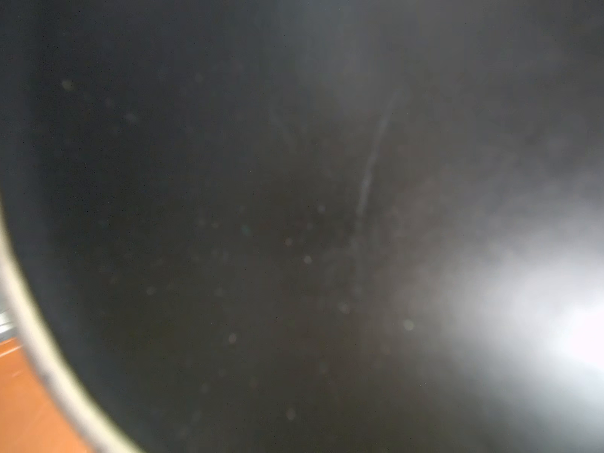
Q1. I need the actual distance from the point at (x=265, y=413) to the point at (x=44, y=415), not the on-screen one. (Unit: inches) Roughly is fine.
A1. 12

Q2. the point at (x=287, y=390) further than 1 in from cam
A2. yes

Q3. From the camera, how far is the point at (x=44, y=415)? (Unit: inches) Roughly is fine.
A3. 9

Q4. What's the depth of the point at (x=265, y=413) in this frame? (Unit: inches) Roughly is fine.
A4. 2

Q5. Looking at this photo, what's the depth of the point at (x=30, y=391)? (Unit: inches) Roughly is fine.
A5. 9

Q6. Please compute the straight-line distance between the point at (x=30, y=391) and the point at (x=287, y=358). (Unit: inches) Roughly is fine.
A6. 12

